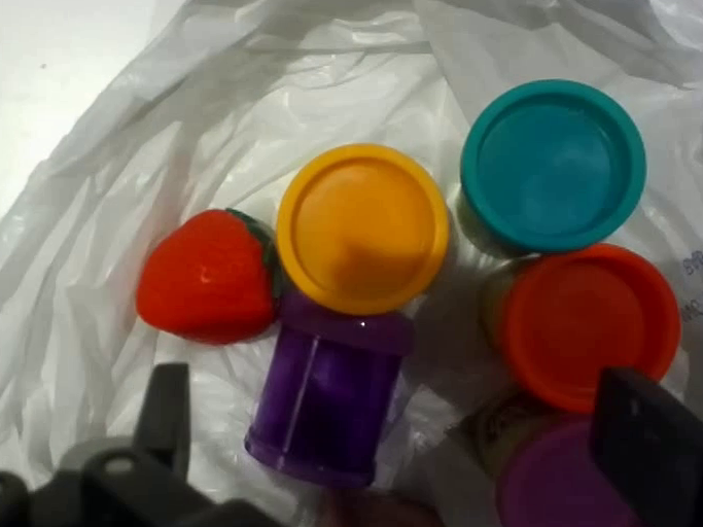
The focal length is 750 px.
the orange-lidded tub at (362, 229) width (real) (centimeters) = 5
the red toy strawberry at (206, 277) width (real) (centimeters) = 4
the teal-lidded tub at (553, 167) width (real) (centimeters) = 5
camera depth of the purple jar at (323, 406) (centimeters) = 24
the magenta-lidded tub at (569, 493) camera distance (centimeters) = 23
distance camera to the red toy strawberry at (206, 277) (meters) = 0.24
